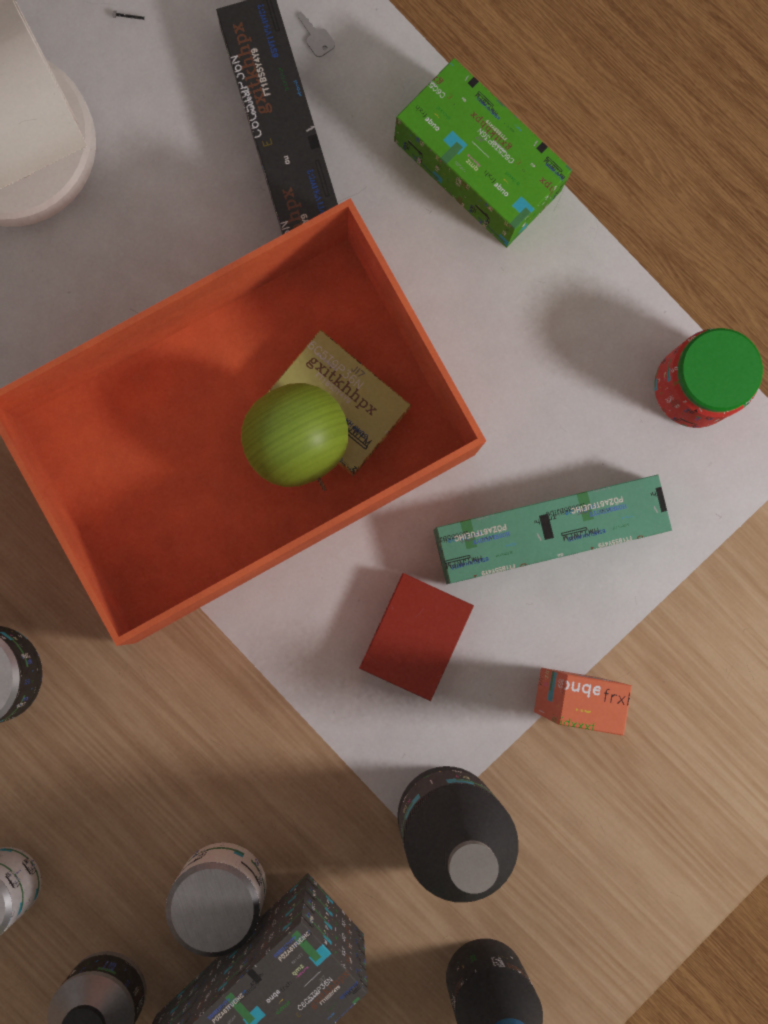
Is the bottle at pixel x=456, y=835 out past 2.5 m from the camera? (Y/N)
N
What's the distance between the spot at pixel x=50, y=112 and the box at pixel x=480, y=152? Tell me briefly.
approx 0.39 m
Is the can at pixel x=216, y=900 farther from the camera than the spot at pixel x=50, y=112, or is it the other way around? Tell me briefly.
Looks like the can at pixel x=216, y=900.
